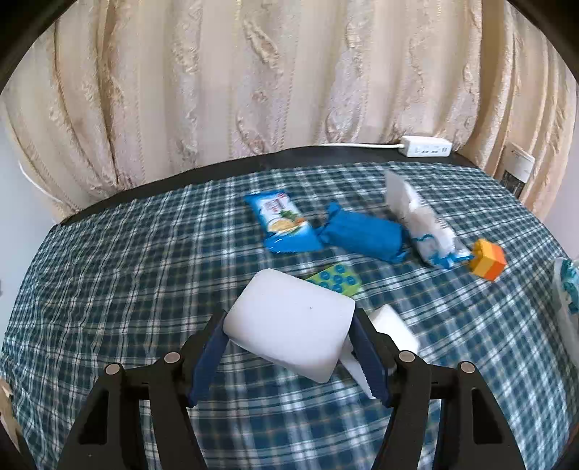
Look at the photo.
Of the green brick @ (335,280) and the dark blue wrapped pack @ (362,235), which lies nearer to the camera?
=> Going with the green brick.
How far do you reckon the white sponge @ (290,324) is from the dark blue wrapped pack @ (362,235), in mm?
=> Straight line: 143 mm.
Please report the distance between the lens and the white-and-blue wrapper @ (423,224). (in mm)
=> About 197 mm.
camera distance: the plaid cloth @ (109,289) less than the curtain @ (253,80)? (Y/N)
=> Y
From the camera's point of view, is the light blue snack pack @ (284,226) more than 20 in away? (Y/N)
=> N
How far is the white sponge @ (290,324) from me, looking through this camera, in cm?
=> That's 10.3 cm.
